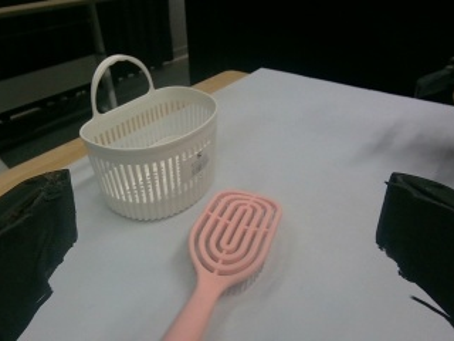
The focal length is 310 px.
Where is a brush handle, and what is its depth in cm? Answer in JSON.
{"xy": [189, 324], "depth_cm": 22.2}
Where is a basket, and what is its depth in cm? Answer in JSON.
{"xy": [162, 176], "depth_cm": 31.1}
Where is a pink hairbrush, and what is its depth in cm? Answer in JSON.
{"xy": [233, 230], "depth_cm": 29.3}
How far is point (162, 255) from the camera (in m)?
0.31
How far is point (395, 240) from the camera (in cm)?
8.3
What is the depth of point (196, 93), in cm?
38.9
